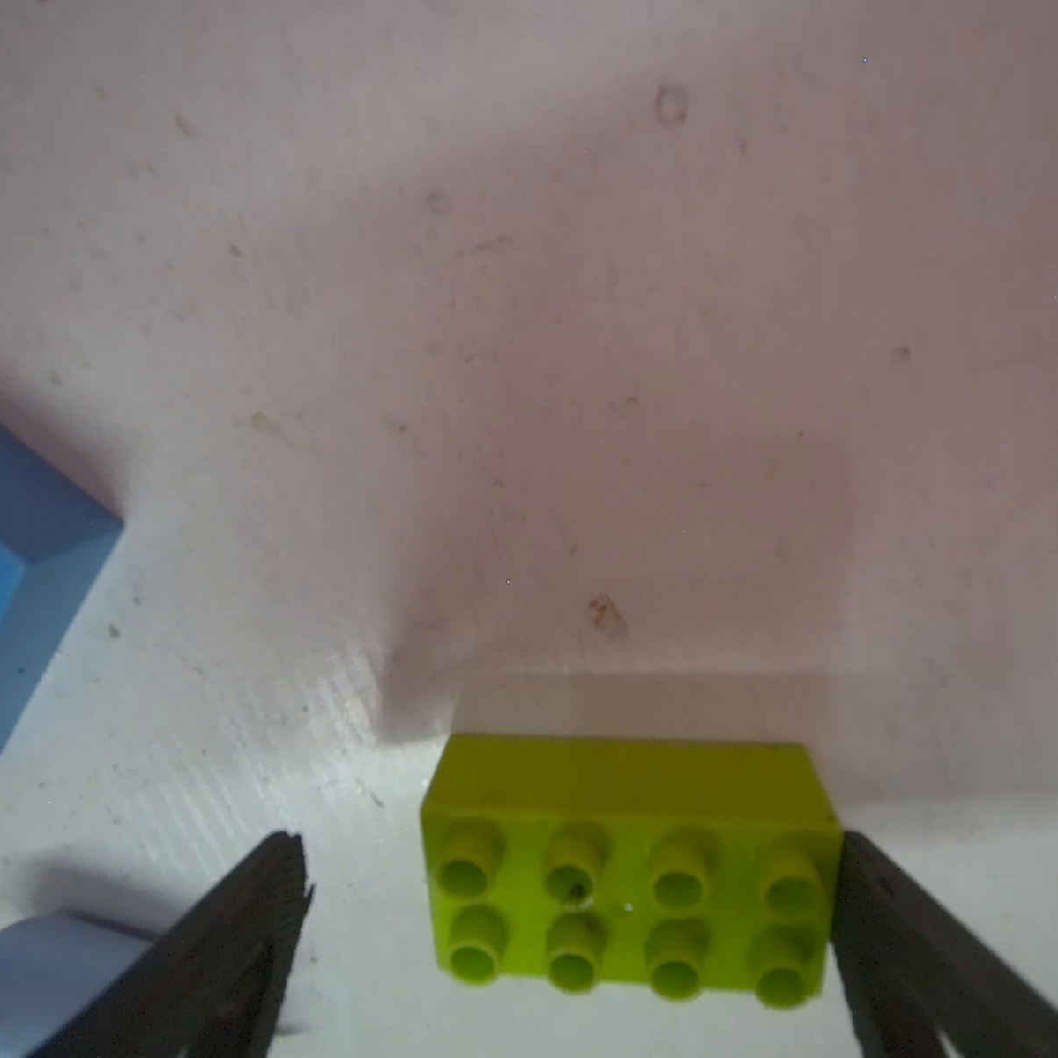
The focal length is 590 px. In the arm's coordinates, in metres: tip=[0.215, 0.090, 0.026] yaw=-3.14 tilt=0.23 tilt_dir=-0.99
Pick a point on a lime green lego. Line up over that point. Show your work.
Lime green lego: at (617, 861)
Where the gripper would land: (549, 866)
Offset right in the image ≈ 0.010 m
Offset up in the image ≈ 0.005 m
Image right, in the arm's axes = (cos(yaw), sin(yaw)) = (cos(-3.14), sin(-3.14)) = (-1.000, -0.002)
Image up, in the arm's axes = (-sin(yaw), cos(yaw)) = (0.002, -1.000)
Move = offset right * image right + offset up * image up = 0.010 * (-1.000, -0.002) + 0.005 * (0.002, -1.000) = (-0.010, -0.005) m
New position = tip + move = (0.215, 0.090) + (-0.010, -0.005) = (0.205, 0.085) m
Length of the move = sqrt((-0.010)^2 + (-0.005)^2) = 0.011 m
Already lined up (within 0.02 m)? 0.011 < 0.02, so yes
